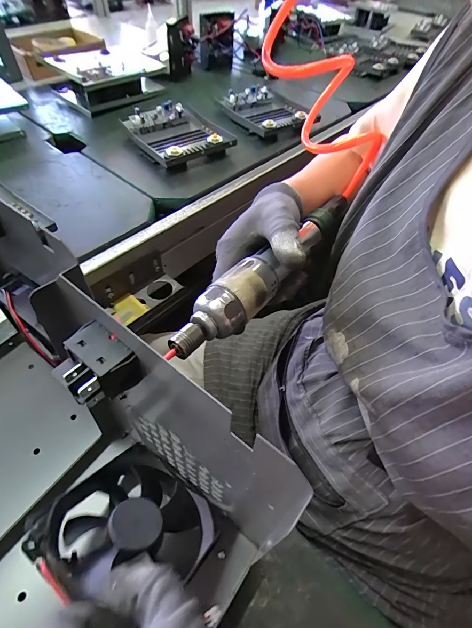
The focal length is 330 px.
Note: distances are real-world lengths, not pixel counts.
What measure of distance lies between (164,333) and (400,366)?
1.497ft

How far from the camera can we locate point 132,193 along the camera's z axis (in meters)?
0.553

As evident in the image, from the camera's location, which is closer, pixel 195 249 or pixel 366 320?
pixel 366 320

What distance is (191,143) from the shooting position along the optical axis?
0.629 meters

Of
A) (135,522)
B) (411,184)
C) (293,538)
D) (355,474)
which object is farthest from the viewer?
(355,474)

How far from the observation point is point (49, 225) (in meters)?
0.442

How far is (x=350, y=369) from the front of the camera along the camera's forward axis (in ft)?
0.902

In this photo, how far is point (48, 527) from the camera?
0.632 ft

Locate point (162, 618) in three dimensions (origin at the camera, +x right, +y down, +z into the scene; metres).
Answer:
(-0.034, 0.141, 0.154)

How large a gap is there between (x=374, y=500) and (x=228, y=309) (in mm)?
229

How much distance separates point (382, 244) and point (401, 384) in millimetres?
109

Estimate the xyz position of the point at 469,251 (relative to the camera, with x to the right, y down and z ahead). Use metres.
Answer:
(0.139, -0.037, 0.198)

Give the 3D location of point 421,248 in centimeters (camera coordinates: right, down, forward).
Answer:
(12.8, -4.5, 23.0)

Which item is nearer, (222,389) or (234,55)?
(222,389)

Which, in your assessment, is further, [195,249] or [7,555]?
[195,249]

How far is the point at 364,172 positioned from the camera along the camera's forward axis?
37.9 centimetres

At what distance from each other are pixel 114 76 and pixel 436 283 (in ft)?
2.608

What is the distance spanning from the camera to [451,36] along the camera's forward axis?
226 mm

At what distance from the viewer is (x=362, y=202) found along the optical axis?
0.300 metres

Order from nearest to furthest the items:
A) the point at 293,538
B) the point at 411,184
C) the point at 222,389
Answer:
1. the point at 411,184
2. the point at 293,538
3. the point at 222,389

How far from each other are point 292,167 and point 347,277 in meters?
0.455

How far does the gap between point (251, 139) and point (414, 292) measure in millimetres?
568

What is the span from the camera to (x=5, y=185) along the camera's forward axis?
497mm
